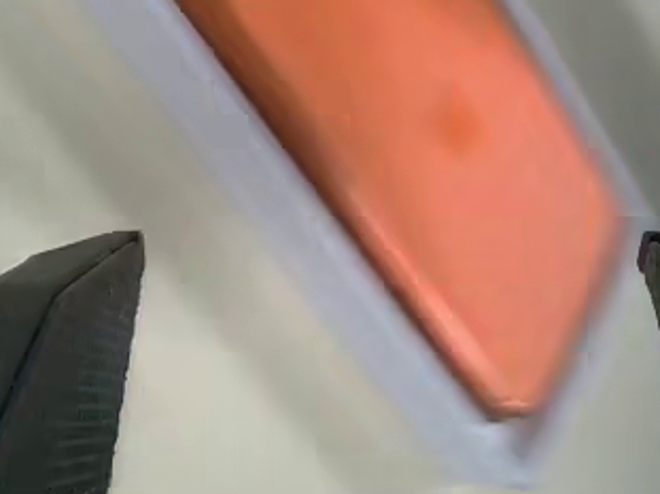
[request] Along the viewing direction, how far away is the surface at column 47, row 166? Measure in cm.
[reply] 14.1
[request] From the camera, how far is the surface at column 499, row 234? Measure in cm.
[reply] 17.3
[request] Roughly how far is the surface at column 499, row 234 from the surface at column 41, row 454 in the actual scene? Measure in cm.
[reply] 12.0
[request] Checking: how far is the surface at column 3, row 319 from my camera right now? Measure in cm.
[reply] 7.4
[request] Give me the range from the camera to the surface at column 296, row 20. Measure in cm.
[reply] 14.7
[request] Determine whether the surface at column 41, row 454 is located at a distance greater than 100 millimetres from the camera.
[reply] No.
